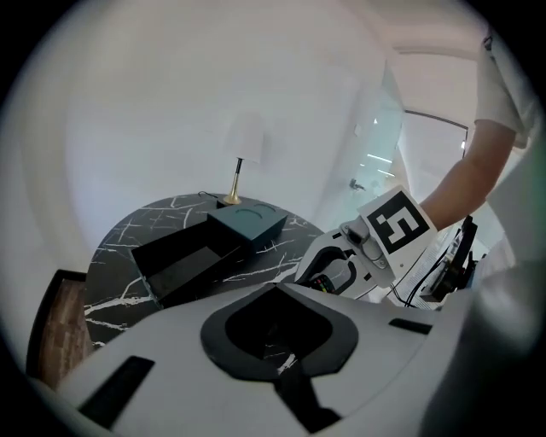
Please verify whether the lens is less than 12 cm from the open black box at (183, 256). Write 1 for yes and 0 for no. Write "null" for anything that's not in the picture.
0
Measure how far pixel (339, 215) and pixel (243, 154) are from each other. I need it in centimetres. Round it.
That's roughly 109 cm.
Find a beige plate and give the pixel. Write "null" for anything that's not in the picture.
null
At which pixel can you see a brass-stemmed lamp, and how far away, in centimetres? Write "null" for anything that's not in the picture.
(232, 199), 55 cm
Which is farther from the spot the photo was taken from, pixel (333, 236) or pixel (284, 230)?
Probably pixel (284, 230).
